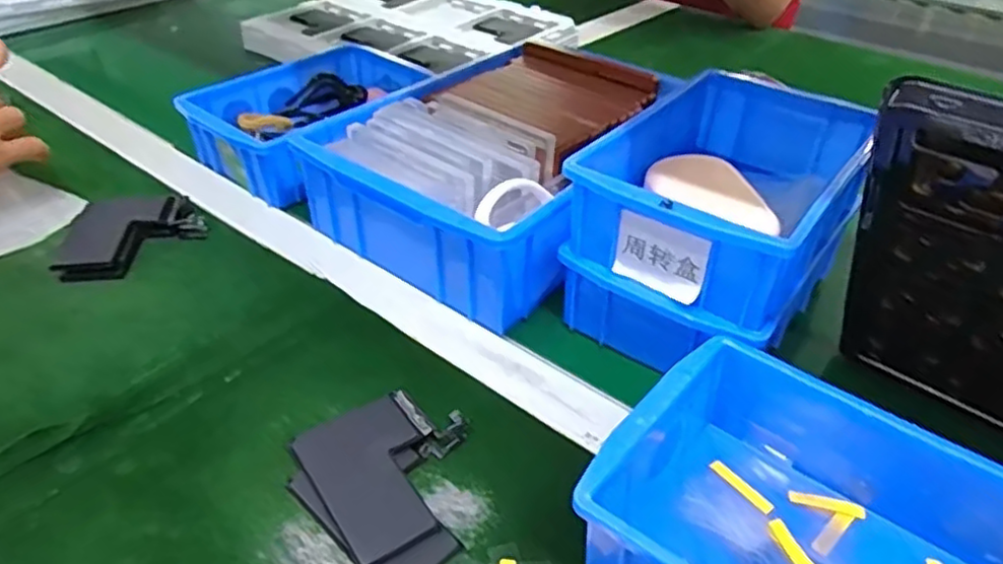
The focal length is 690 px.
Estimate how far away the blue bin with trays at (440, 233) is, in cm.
55.4
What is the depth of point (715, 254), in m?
0.403
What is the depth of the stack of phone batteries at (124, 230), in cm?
52.3
